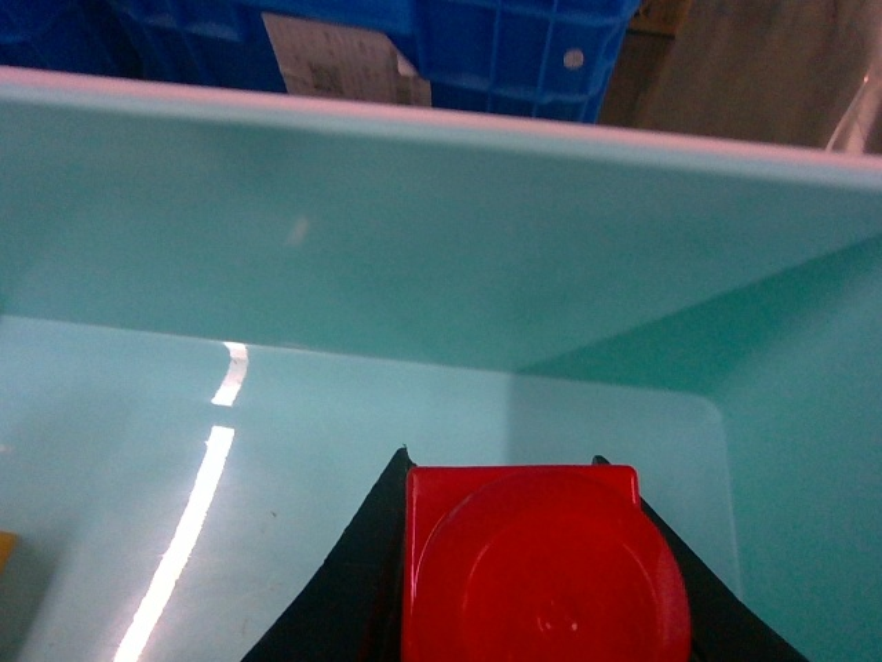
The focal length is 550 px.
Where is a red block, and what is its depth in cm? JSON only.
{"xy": [540, 566], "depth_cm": 6.3}
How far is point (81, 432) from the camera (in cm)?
18.2
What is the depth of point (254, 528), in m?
0.169
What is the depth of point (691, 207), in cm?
11.2
